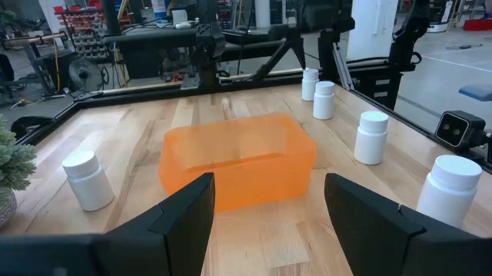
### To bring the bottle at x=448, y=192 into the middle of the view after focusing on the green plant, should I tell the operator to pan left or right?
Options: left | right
right

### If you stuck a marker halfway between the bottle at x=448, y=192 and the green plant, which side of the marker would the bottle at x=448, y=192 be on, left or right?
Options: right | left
right

